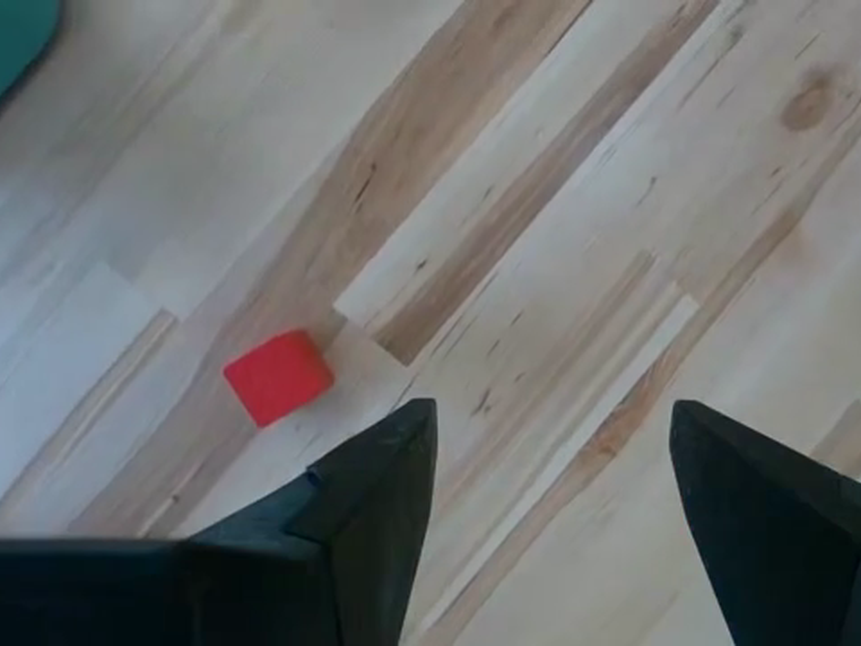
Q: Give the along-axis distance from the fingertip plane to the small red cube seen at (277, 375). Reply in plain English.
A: Looks like 11 cm.
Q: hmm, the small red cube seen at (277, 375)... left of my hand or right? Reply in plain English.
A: Left for the small red cube seen at (277, 375).
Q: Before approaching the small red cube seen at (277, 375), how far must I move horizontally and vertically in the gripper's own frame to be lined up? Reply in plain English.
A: Shift 10 cm to the left and 4 cm down.
